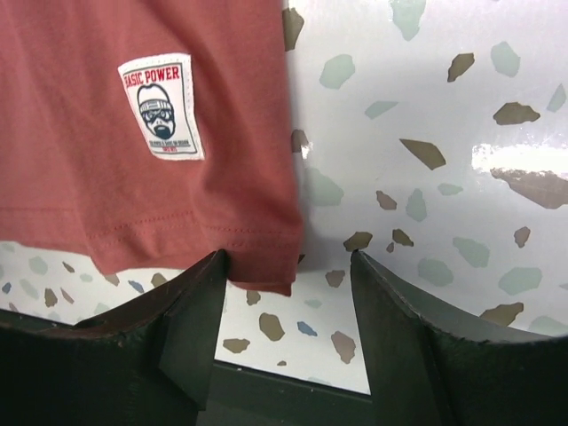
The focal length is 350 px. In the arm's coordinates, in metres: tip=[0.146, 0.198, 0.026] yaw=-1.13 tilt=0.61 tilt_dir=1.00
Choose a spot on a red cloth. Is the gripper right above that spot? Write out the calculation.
Red cloth: pixel (85, 190)
Going straight down, the gripper lands at: (289, 258)
Error right in the picture ≈ -0.106 m
Error up in the picture ≈ 0.022 m
Picture right, in the arm's axes = (cos(yaw), sin(yaw)) = (cos(-1.13), sin(-1.13)) = (0.427, -0.904)
Picture up, in the arm's axes = (-sin(yaw), cos(yaw)) = (0.904, 0.427)
Move = error right × picture right + error up × picture up = -0.106 × (0.427, -0.904) + 0.022 × (0.904, 0.427) = (-0.025, 0.105) m
Target = tip + move = (0.146, 0.198) + (-0.025, 0.105) = (0.121, 0.303) m
Distance to move = √((-0.025)² + 0.105²) = 0.108 m
Lined up (within 0.02 m)? 0.108 ≥ 0.02, so no
